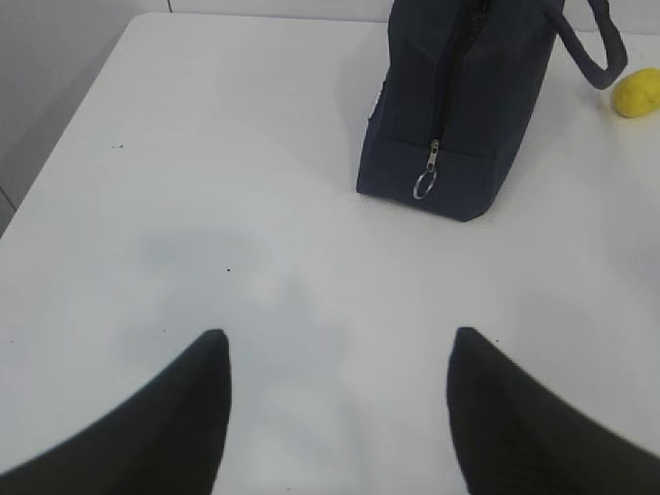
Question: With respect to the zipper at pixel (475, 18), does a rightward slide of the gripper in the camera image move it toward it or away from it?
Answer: toward it

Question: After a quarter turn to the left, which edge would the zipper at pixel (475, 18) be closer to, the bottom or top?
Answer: top

